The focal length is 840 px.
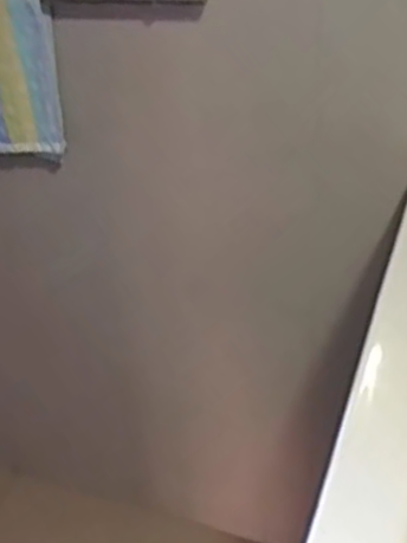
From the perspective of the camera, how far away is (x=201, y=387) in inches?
55.78

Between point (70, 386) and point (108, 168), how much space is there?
509 millimetres

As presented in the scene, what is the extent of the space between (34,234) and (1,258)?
0.110 meters

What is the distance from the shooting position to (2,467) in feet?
5.364

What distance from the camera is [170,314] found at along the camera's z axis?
4.523 feet

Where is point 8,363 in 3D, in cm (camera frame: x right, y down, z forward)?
(-37.7, 17.9, 160.1)

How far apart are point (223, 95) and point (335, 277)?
0.317m

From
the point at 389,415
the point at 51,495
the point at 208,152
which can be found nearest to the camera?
the point at 389,415

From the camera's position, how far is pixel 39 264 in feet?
4.625

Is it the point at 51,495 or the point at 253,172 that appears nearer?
the point at 253,172

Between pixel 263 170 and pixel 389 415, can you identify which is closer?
pixel 389 415

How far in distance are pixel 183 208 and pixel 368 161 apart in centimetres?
27.4

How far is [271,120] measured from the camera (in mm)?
1159

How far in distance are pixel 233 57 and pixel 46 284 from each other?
0.548 metres

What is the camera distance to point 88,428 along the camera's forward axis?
1.567 metres

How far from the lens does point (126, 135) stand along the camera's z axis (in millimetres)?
1178

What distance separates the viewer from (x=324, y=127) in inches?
45.69

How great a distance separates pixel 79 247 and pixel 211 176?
0.272 m

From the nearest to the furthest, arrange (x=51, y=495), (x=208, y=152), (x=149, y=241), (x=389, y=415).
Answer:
1. (x=389, y=415)
2. (x=208, y=152)
3. (x=149, y=241)
4. (x=51, y=495)

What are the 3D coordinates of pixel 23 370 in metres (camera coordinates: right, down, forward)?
(-0.348, 0.192, 1.596)

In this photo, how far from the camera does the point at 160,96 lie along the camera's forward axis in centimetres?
112.5

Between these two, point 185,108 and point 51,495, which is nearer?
point 185,108

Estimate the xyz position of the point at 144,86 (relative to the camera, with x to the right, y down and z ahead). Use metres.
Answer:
(-0.078, -0.247, 1.111)
